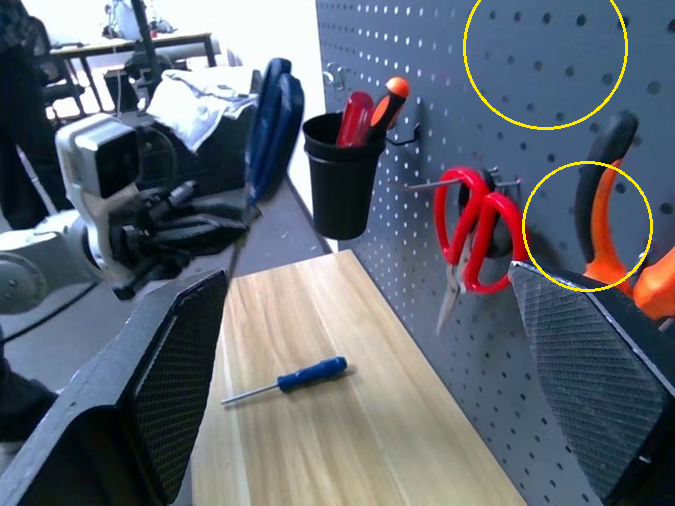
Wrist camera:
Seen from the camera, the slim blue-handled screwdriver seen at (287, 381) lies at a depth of 19.3 inches.
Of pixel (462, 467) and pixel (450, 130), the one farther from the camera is pixel (462, 467).
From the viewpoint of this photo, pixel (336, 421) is 17.7 inches away.
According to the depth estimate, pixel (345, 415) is 17.9 inches from the camera.
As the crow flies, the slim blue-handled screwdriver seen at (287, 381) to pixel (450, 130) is 13.1 inches.
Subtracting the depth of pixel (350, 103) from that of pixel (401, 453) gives 2.2 inches.
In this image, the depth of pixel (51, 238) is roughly 13.1 inches.
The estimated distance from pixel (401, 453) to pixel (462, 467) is 2.3 inches.
